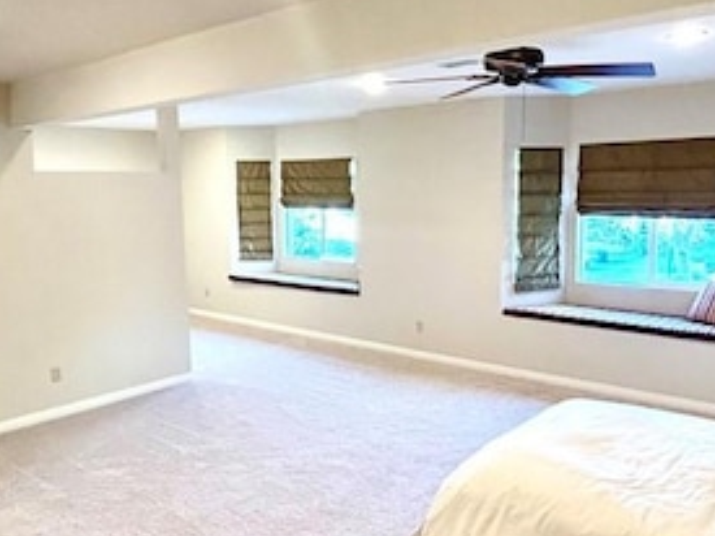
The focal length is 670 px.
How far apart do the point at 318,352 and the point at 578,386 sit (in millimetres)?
2625

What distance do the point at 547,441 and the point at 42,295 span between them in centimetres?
384

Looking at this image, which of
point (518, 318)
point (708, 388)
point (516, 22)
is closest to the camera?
point (516, 22)

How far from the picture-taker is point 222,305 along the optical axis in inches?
335

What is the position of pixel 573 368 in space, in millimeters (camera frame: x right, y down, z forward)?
(1782, 832, 5461)

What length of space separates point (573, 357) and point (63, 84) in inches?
168

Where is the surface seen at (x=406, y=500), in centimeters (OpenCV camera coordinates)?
(27, 124, 352)

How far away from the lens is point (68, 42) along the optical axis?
12.1 ft

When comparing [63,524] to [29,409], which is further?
[29,409]

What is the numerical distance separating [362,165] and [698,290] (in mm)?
3291

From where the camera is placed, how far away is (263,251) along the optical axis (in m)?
8.47

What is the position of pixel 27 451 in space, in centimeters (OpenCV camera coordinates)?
(-212, 119, 435)

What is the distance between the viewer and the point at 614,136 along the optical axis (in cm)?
573

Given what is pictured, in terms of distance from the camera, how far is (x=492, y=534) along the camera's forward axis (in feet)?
8.16

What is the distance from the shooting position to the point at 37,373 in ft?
16.3

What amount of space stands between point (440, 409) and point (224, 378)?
2015mm

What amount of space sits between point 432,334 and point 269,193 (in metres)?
3.01

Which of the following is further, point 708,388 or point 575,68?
point 708,388

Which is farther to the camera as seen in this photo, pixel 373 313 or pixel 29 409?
pixel 373 313

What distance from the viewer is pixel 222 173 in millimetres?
8282

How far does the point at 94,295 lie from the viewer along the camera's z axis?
529 cm

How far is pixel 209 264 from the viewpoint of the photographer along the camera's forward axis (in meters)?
8.63

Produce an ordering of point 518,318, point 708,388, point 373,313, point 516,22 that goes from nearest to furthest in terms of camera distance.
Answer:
1. point 516,22
2. point 708,388
3. point 518,318
4. point 373,313
